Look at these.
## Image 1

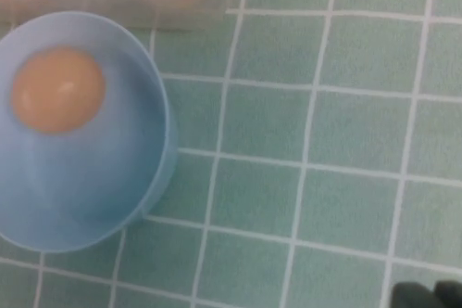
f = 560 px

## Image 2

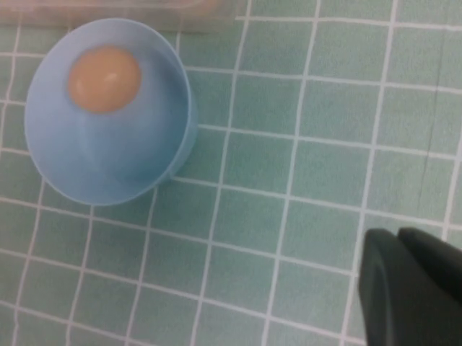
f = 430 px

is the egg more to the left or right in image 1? left
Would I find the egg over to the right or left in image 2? left
